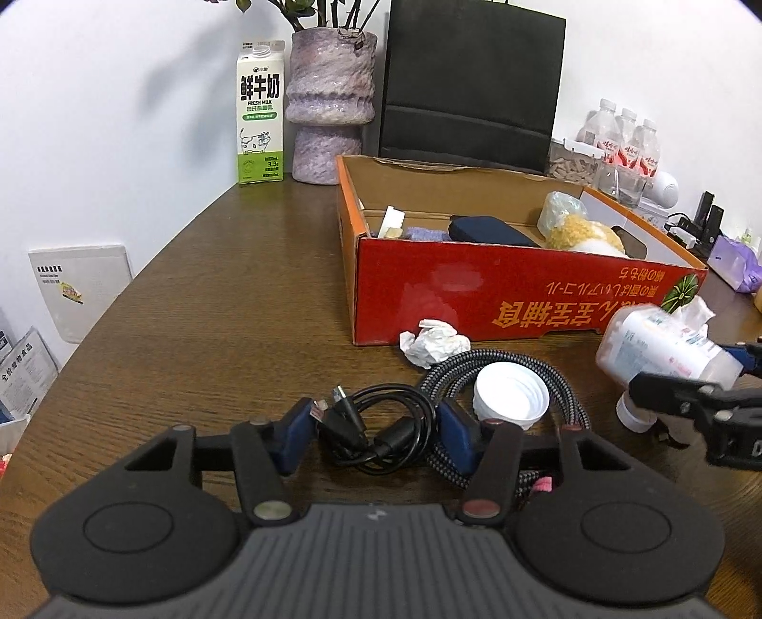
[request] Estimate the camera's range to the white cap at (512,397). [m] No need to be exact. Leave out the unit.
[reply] 0.17
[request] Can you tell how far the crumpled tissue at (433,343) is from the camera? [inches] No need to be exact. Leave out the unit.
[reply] 7
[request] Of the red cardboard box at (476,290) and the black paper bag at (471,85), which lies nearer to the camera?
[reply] red cardboard box
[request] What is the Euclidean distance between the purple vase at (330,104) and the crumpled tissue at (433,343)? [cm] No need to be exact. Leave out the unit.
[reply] 39
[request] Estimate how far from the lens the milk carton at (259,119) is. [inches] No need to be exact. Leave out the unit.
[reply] 18
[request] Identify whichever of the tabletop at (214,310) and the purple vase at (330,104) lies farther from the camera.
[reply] purple vase
